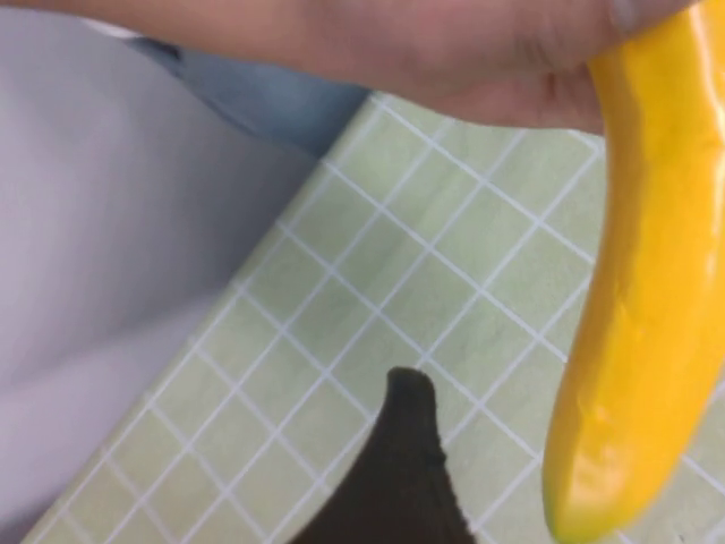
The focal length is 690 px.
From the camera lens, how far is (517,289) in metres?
0.370

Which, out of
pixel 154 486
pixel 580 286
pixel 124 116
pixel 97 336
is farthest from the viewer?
pixel 97 336

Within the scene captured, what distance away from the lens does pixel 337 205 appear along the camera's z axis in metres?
0.420

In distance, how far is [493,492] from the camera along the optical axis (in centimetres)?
35.8

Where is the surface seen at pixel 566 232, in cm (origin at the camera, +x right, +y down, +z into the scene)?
(11.0, -2.9, 36.4)

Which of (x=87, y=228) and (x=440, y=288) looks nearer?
(x=440, y=288)

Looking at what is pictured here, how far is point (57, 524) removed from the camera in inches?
18.20

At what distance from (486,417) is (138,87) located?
1.423 feet

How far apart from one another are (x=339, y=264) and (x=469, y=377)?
0.104 metres

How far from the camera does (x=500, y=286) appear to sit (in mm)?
373

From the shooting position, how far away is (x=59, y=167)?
59.7 cm

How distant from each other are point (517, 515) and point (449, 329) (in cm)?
10.2

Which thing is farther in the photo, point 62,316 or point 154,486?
point 62,316

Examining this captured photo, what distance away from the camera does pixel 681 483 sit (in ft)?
1.066

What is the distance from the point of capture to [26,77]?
0.530 m

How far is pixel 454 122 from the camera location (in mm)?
399

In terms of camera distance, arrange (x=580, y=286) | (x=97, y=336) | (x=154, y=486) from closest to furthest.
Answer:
(x=580, y=286), (x=154, y=486), (x=97, y=336)

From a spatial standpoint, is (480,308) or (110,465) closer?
(480,308)

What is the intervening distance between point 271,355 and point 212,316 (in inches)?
1.98

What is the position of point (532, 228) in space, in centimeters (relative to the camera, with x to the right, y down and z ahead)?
(9.4, -3.2, 37.2)

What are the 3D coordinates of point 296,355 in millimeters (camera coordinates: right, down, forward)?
(-38, 41, 415)

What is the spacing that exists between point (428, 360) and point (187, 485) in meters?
0.173

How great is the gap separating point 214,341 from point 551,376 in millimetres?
208
